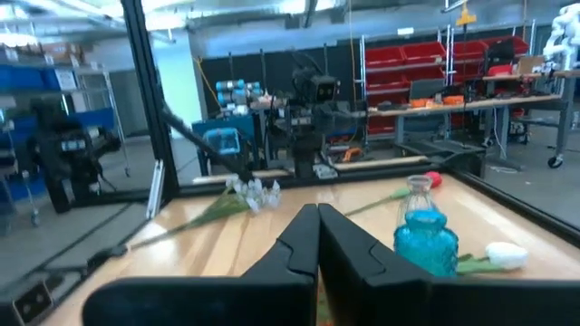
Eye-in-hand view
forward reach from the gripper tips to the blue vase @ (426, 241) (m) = 0.113
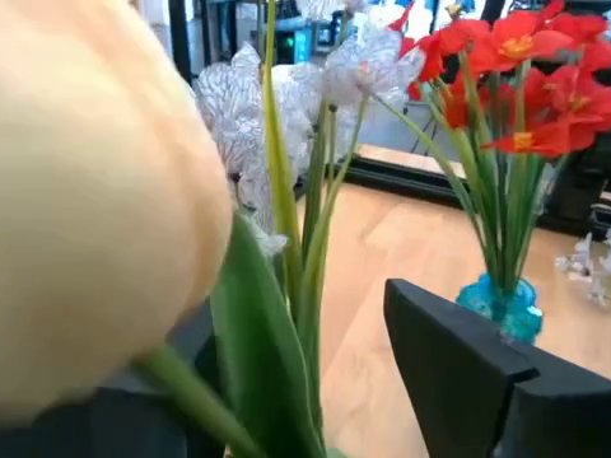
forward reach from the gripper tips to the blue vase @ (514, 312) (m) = 0.135
